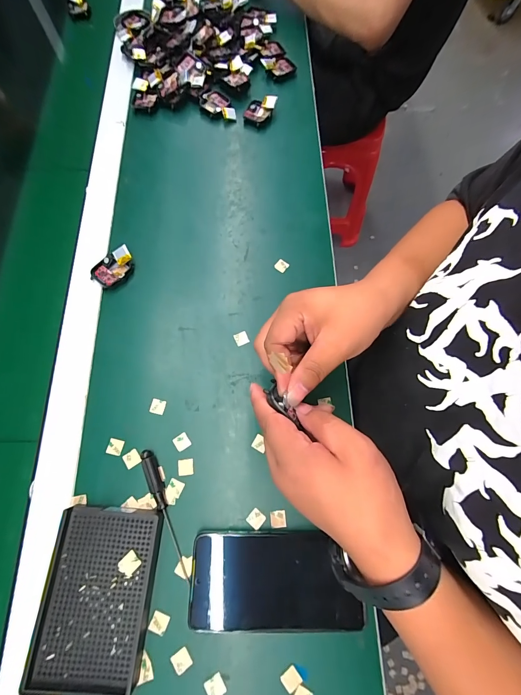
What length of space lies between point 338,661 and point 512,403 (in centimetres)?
28.3

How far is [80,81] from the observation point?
68.8cm

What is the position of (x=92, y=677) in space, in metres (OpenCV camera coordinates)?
(-0.143, 0.280, 0.262)

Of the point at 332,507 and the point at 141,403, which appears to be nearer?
the point at 332,507

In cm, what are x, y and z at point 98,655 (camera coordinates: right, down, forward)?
(-14.0, 26.7, 26.7)

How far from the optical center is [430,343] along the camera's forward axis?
27.0cm

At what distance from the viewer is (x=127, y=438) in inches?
13.22

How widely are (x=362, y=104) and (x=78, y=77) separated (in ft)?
2.181

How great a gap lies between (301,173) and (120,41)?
0.387 m

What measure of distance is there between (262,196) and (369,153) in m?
0.696

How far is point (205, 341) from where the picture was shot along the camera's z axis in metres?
0.373

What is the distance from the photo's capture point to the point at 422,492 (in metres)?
0.260

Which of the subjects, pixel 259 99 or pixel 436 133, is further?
pixel 436 133

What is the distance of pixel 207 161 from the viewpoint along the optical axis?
46.2 centimetres

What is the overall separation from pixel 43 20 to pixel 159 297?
128.1 cm

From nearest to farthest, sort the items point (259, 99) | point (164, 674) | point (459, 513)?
point (459, 513) → point (164, 674) → point (259, 99)

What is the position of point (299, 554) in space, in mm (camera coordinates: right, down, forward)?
(38, 201, 300)

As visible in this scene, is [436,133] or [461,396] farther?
[436,133]

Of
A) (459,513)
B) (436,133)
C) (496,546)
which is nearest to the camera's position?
(496,546)

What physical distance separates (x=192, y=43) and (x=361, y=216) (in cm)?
81.5

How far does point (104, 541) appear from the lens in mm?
295

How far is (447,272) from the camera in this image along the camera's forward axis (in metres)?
0.272

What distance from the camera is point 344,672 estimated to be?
282 mm
